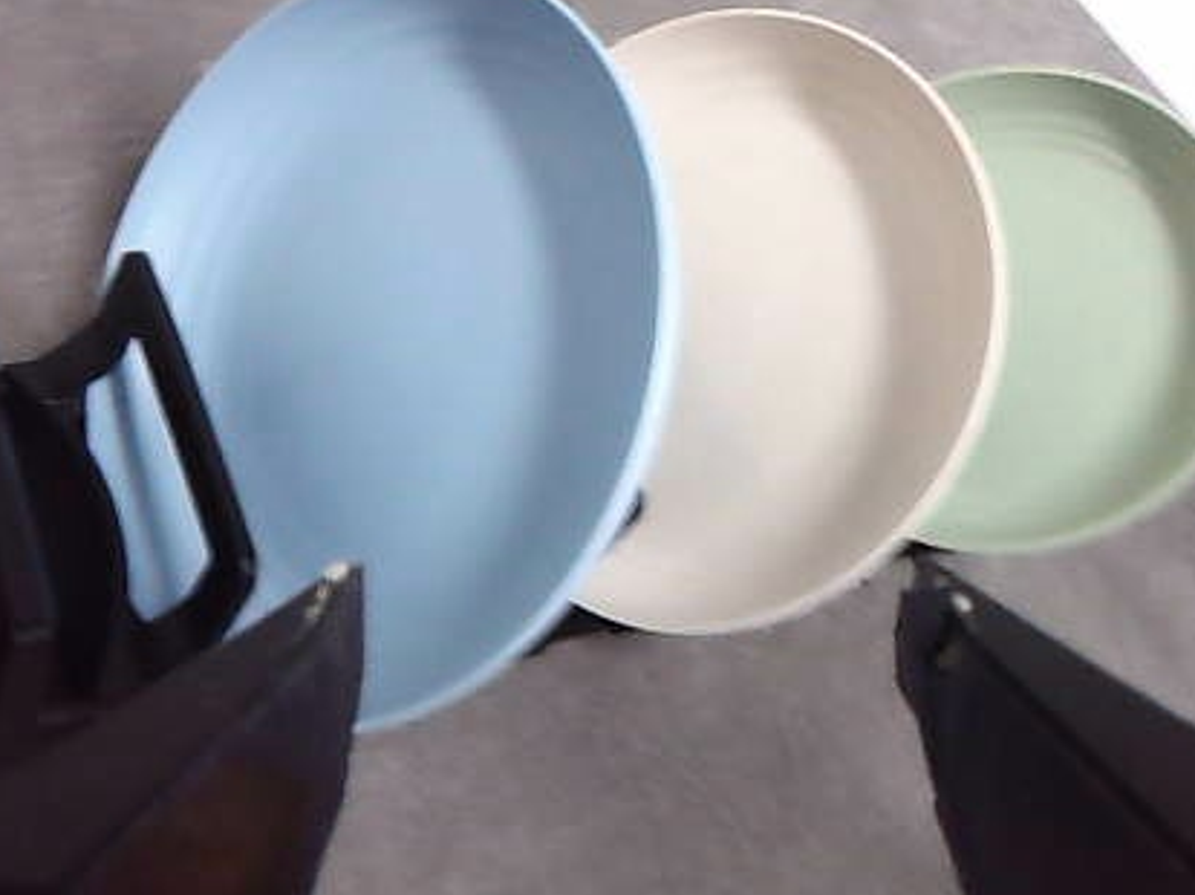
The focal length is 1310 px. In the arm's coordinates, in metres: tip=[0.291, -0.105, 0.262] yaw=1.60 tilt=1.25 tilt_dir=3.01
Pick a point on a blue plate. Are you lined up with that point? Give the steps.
Blue plate: at (399, 212)
Going straight down, the gripper lands: below the image
Offset right in the image ≈ -0.013 m
Offset up in the image ≈ 0.236 m
Image right, in the arm's axes = (cos(yaw), sin(yaw)) = (cos(1.60), sin(1.60)) = (-0.029, 1.000)
Image up, in the arm's axes = (-sin(yaw), cos(yaw)) = (-1.000, -0.029)
Move = offset right × image right + offset up × image up = -0.013 × (-0.029, 1.000) + 0.236 × (-1.000, -0.029) = (-0.236, -0.020) m
Target = tip + move = (0.291, -0.105) + (-0.236, -0.020) = (0.055, -0.125) m
Distance to move = √((-0.236)² + (-0.020)²) = 0.237 m
Lined up (within 0.02 m)? 0.237 ≥ 0.02, so no
